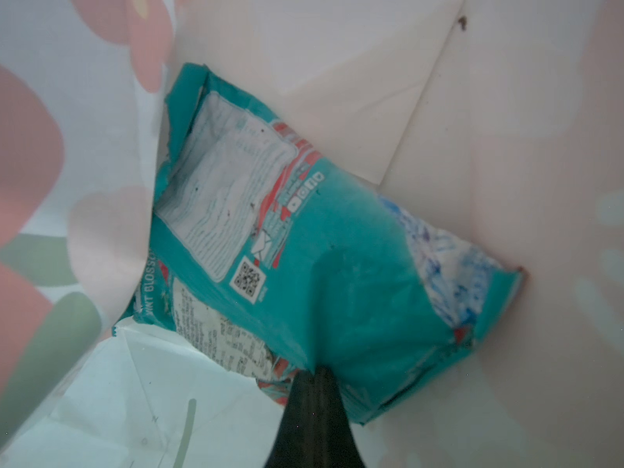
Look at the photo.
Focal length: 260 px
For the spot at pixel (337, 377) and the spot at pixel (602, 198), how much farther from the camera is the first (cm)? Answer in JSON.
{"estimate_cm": 2.7}

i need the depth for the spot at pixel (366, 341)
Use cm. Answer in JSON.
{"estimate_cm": 8.7}

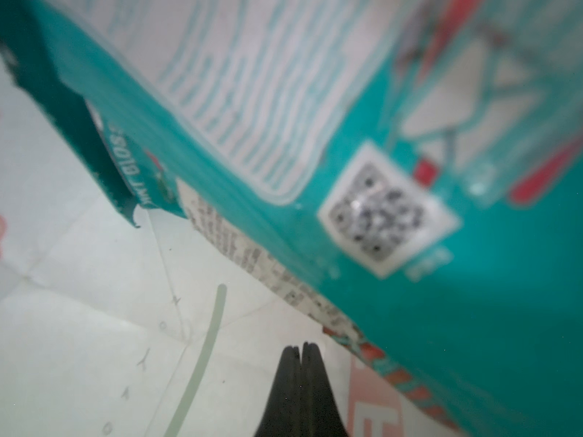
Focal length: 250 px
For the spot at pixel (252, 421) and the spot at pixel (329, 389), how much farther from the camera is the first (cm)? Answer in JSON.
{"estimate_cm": 9.6}

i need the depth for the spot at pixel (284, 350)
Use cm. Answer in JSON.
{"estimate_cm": 9.0}

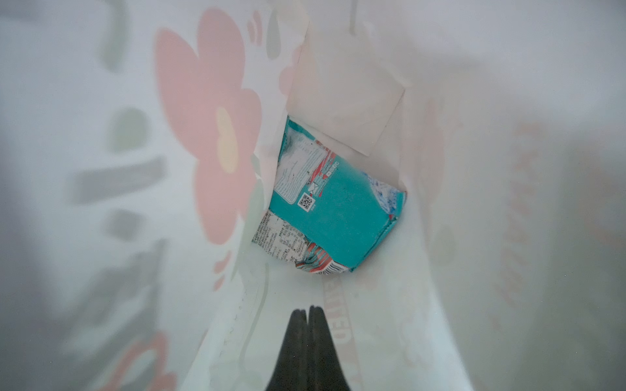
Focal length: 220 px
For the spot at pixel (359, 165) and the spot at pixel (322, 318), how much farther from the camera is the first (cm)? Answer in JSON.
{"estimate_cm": 14.9}

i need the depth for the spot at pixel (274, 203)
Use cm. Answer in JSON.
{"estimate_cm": 20.8}

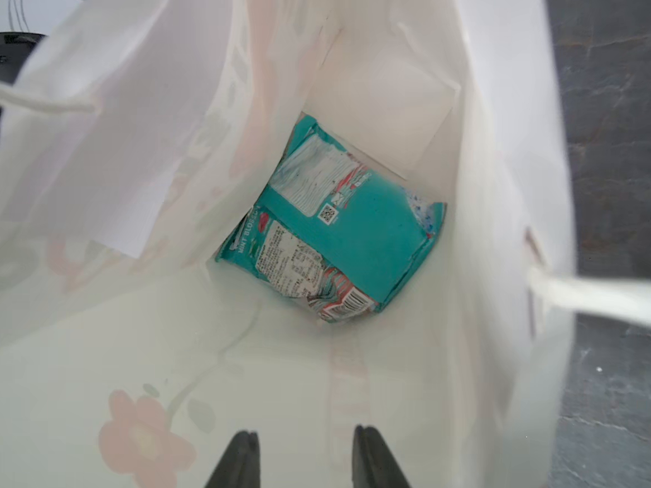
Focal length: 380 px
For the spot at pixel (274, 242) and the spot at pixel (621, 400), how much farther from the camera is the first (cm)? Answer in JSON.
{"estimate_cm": 10.2}

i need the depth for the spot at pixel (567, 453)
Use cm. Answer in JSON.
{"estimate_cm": 19.6}

